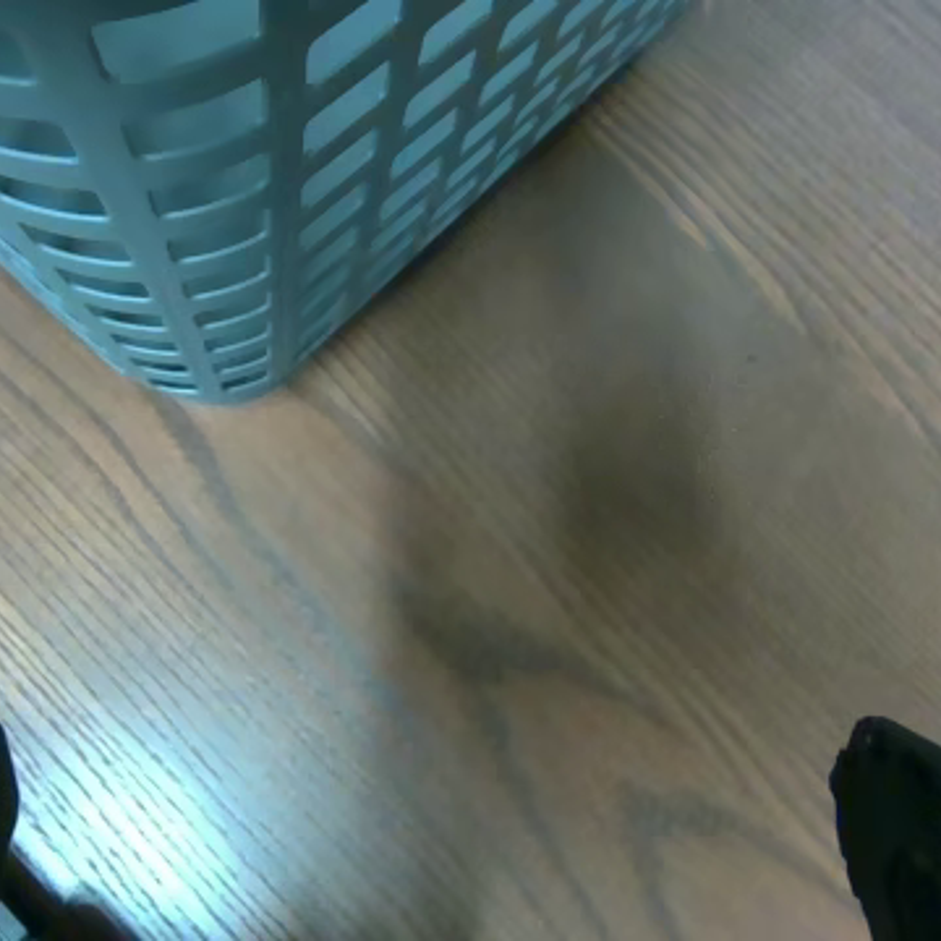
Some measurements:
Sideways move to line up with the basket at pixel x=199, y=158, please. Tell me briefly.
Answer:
Close to 4.1 centimetres to the left.
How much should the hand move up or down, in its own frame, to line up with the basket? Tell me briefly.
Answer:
The basket is 5.5 centimetres up.
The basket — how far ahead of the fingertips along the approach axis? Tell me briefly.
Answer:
About 9.6 centimetres along the axis.
